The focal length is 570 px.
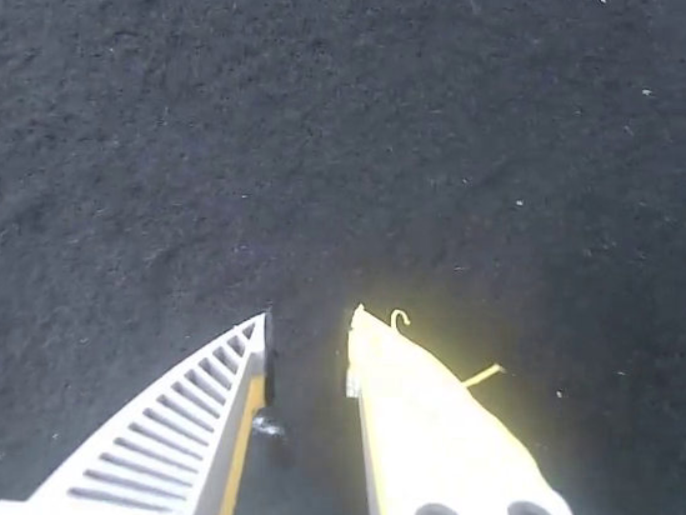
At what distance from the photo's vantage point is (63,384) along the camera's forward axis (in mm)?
161

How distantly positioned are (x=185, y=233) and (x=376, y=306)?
2.55 inches

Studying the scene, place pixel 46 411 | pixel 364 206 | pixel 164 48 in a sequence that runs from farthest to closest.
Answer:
pixel 164 48, pixel 364 206, pixel 46 411

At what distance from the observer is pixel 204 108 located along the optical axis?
0.20 meters

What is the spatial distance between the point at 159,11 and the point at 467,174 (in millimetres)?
131

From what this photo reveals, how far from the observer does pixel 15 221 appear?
0.589 ft

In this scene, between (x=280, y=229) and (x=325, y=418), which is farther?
(x=280, y=229)

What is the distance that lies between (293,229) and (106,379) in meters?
0.07

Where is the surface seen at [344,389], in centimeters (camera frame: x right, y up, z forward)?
(0.0, -3.8, 16.3)

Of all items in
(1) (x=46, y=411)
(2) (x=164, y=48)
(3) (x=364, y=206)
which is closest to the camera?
(1) (x=46, y=411)

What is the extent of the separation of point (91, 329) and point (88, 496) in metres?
0.10

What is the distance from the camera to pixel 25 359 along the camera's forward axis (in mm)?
163

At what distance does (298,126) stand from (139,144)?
54 millimetres

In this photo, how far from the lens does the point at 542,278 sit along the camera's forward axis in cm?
17.9

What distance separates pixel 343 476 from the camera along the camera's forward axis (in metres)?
0.15

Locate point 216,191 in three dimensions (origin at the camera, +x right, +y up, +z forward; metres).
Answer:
(-0.042, 0.022, 0.186)

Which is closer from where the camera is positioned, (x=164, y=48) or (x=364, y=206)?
(x=364, y=206)

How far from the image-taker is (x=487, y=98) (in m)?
0.20

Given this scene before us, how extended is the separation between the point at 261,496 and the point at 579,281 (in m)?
0.11

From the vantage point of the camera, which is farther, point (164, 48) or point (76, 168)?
point (164, 48)

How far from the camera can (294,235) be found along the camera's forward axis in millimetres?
181

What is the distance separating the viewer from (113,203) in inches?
7.20

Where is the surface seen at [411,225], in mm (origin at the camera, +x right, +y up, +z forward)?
(22, 10, 183)
